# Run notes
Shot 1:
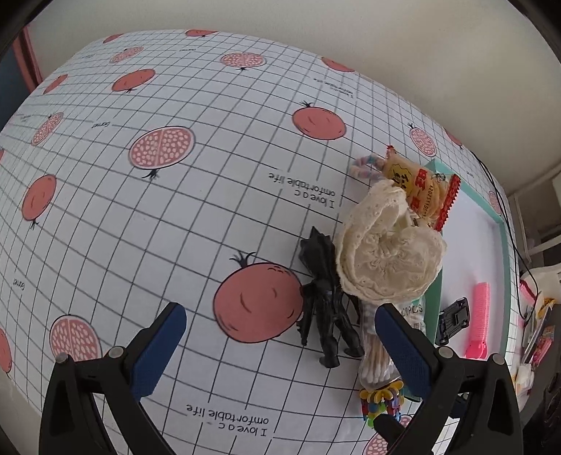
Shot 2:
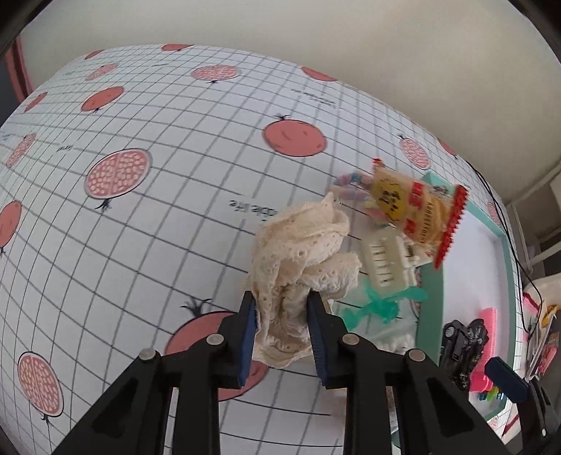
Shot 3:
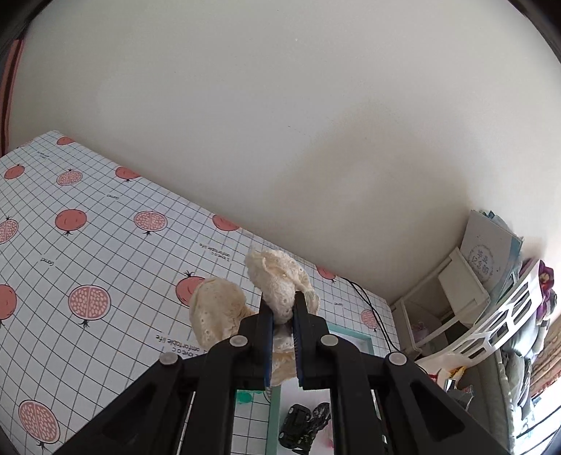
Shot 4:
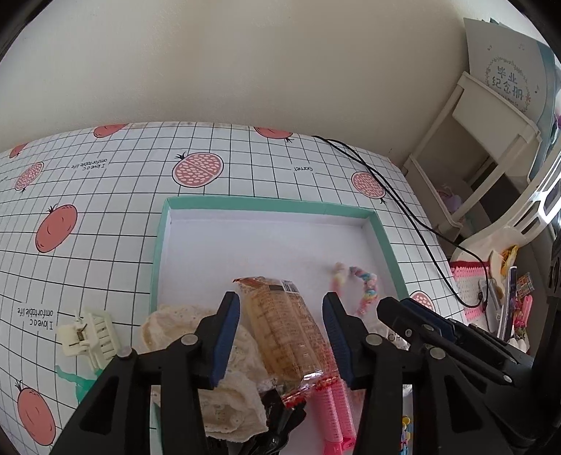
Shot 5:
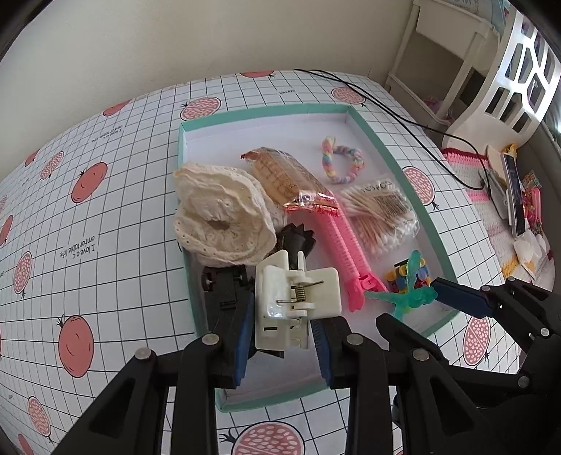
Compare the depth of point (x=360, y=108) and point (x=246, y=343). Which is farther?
Point (x=360, y=108), it's more distant.
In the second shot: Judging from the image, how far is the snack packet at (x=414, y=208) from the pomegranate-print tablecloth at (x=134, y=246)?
approx 191 millimeters
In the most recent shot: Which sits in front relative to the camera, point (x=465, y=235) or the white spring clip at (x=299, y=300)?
Going with the white spring clip at (x=299, y=300).
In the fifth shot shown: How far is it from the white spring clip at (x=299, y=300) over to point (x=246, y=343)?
That's roughly 28 millimeters.
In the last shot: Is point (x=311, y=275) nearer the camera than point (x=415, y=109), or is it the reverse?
Point (x=311, y=275) is closest.
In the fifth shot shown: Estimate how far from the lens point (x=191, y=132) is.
Roughly 237 millimeters.
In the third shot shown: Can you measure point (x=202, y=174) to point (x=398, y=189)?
About 487 millimeters, straight-line.
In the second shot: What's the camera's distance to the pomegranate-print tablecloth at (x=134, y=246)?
The pomegranate-print tablecloth at (x=134, y=246) sits about 137 millimeters away.
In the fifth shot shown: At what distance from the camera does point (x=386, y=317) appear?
I'd estimate 119 millimeters.
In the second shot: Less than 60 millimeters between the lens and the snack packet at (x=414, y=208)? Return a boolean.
false
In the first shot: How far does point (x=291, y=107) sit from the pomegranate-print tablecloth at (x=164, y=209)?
About 190 millimeters apart.
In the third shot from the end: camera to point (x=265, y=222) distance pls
578 millimeters from the camera.
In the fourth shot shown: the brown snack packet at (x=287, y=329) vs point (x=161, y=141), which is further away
Point (x=161, y=141) is further away.
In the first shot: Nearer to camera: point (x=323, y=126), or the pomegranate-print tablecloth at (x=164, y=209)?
The pomegranate-print tablecloth at (x=164, y=209), I think.
